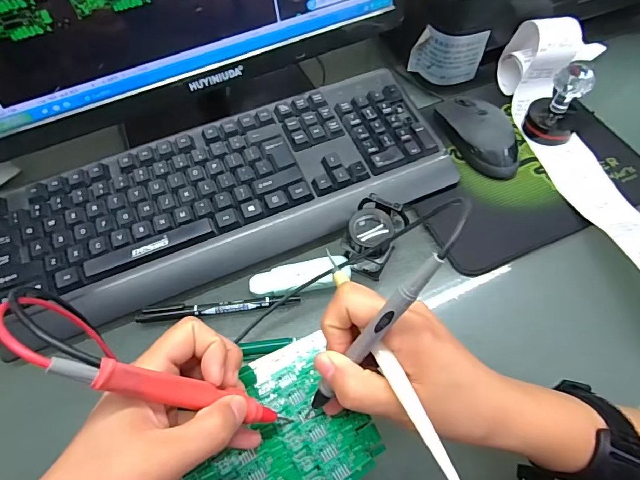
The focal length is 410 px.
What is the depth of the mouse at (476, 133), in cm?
42.9
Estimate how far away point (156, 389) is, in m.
0.21
